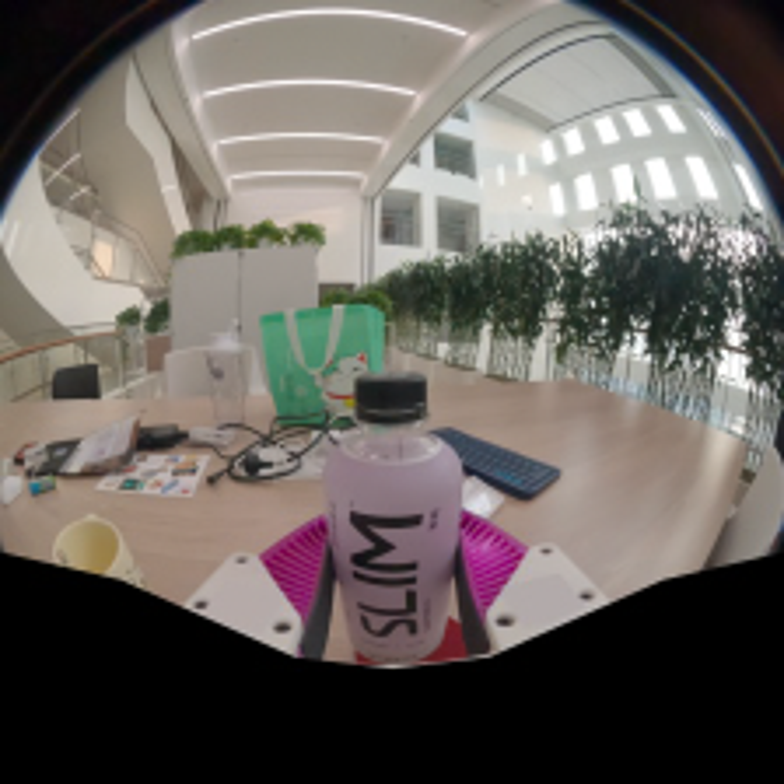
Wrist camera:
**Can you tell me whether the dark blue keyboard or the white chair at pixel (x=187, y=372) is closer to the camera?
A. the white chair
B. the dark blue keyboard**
B

